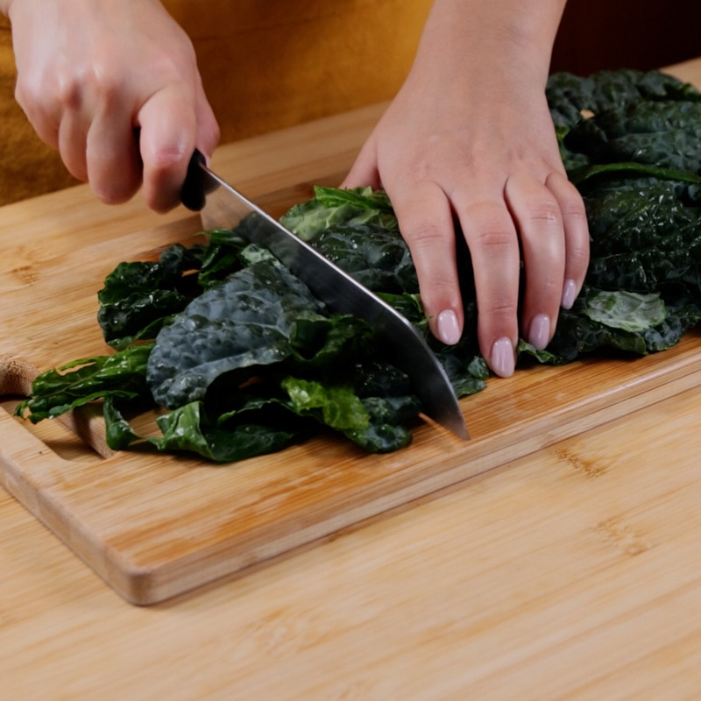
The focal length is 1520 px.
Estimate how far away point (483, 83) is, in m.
0.73
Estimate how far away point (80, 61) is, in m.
0.70
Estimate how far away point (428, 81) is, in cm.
73.8
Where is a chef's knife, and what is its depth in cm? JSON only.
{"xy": [328, 287], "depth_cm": 65.6}
